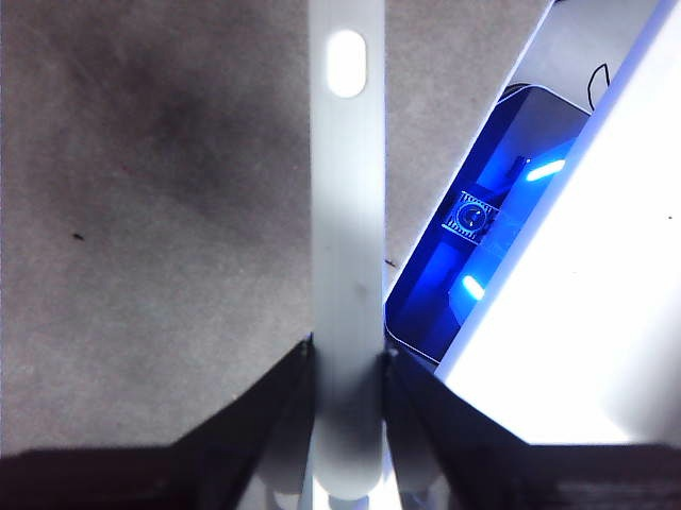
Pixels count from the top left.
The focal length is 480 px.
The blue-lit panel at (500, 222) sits 826 mm from the camera.
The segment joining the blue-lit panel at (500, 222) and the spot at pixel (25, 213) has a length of 720 mm.
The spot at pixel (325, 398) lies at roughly 115 mm from the camera.
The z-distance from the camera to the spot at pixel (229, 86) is 236 mm.
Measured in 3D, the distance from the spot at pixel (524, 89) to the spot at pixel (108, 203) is 808 mm.
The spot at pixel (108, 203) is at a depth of 243 mm.
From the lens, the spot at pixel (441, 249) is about 885 mm away.
